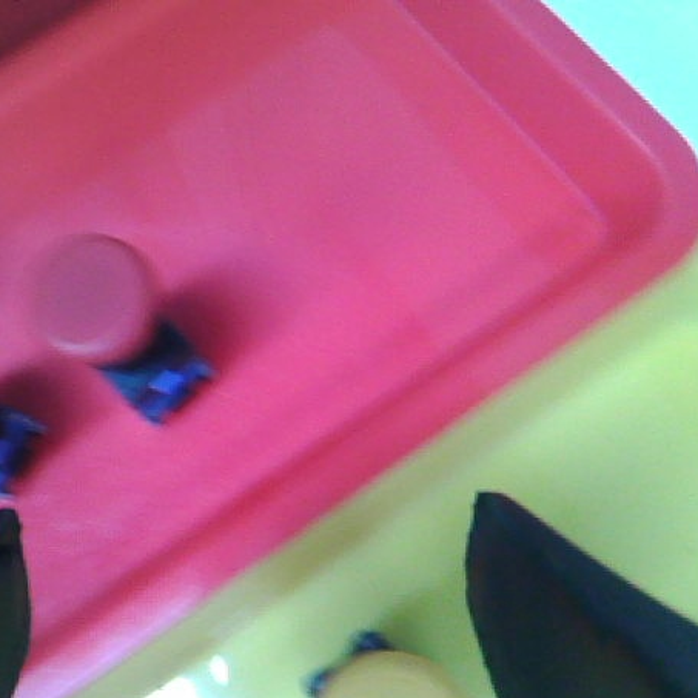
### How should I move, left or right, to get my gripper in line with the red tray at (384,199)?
right

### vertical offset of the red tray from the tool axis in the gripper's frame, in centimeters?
2.3 up

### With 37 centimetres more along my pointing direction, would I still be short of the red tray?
no

